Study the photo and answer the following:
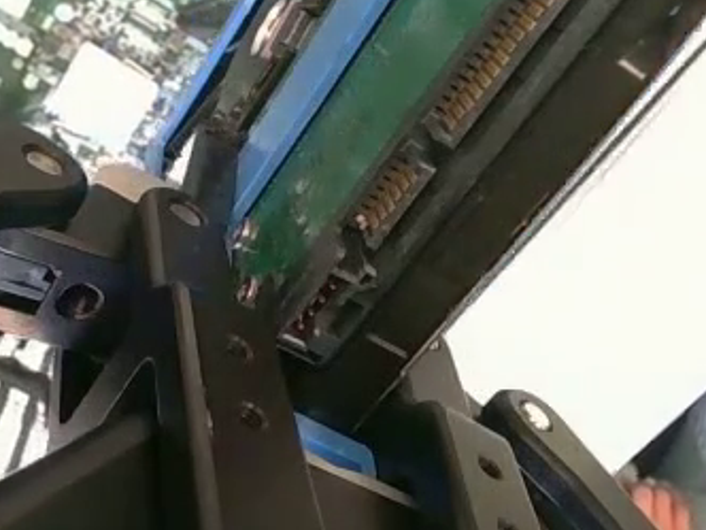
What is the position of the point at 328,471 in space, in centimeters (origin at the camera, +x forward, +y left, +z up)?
(9.9, 0.3, -2.4)

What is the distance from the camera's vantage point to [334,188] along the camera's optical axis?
0.377 feet

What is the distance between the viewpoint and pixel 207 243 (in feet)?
0.361

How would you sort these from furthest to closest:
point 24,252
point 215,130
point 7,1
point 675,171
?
point 675,171
point 7,1
point 215,130
point 24,252

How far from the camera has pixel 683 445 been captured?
1.105m

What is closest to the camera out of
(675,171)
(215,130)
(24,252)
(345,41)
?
(24,252)

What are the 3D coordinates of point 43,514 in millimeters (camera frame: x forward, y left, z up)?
(70, 26, -21)

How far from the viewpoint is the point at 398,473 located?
0.362ft

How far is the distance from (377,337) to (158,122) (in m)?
0.359

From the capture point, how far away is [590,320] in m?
0.596

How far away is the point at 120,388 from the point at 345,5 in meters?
0.071

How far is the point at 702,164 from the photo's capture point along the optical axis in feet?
1.783

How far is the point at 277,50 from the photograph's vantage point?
0.502 feet

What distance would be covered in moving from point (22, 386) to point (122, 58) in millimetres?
220

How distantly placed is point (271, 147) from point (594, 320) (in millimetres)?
500

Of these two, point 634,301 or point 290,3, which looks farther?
point 634,301

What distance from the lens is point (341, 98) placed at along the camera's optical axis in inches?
4.81

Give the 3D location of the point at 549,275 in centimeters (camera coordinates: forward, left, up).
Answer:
(57.2, -12.6, -0.6)

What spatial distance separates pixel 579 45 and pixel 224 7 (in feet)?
1.155

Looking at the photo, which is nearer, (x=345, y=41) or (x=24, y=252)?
(x=24, y=252)

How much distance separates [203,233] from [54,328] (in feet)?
0.077

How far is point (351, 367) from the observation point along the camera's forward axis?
0.118m

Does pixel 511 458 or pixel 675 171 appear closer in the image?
pixel 511 458
